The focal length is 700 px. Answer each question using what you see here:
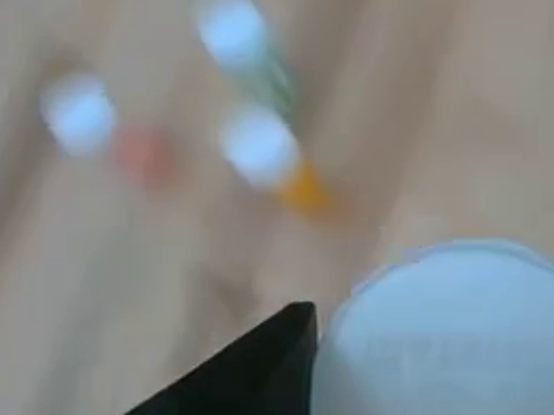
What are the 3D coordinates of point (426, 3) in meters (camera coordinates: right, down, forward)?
(0.074, -0.100, 0.333)

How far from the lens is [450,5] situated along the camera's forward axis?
330mm

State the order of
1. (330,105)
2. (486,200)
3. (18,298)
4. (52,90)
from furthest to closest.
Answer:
(52,90), (18,298), (330,105), (486,200)

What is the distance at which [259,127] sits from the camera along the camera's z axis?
10.81 inches

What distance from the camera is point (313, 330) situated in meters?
0.098

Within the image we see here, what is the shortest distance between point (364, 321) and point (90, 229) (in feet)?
0.919

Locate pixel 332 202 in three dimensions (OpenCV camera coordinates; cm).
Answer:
(2.7, -0.2, 32.3)

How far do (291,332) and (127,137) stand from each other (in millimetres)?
230

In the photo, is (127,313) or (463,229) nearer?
(463,229)

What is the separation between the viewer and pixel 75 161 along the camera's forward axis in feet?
1.201

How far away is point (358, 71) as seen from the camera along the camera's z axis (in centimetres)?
33.5

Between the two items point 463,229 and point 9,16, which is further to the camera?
point 9,16

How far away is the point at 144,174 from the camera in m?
0.339

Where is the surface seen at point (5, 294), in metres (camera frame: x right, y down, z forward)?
(-0.129, 0.042, 0.359)

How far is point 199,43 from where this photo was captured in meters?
0.363

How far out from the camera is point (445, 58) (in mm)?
324

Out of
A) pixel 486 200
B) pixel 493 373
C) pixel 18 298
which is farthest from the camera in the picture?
pixel 18 298

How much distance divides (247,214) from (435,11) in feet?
0.441

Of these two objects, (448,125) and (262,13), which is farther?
(262,13)

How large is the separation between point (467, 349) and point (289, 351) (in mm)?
23

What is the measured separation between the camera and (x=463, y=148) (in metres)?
0.311

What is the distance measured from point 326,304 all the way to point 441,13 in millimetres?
151

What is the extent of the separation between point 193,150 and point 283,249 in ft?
0.225
